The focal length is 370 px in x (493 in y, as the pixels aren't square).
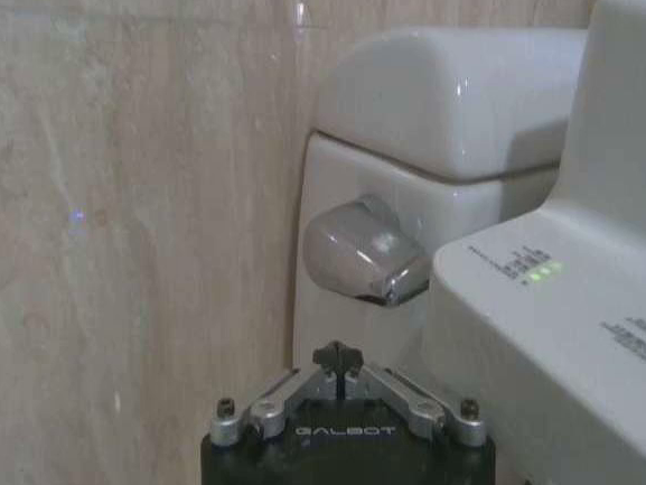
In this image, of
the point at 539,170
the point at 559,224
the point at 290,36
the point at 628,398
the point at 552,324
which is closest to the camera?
the point at 628,398

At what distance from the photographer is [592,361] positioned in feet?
0.372

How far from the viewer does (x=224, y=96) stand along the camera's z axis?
28.4 centimetres

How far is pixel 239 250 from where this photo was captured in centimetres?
31.2

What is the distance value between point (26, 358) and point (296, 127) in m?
0.233

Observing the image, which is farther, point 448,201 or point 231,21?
point 231,21

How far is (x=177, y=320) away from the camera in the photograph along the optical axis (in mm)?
292

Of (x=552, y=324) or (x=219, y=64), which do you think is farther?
(x=219, y=64)

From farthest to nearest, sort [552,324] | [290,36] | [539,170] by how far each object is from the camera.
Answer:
[290,36] > [539,170] > [552,324]

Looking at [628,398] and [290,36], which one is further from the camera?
[290,36]

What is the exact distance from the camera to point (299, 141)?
330mm

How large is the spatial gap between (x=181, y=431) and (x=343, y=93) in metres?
0.247

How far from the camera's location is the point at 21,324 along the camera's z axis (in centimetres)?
23.6

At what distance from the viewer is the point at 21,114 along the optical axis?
8.64 inches

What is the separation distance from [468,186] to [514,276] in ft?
0.252

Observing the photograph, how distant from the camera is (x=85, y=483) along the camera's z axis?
0.894 feet

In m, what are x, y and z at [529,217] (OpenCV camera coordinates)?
(0.103, -0.009, 0.184)

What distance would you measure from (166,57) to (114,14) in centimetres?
3.5

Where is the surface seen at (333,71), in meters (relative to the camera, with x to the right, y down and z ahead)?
(0.007, -0.100, 0.289)

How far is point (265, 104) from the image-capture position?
30.4 centimetres

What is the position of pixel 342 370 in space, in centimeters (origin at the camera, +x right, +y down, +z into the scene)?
(0.8, 4.4, 16.9)

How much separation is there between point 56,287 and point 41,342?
1.15 inches

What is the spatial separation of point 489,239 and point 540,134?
113 millimetres
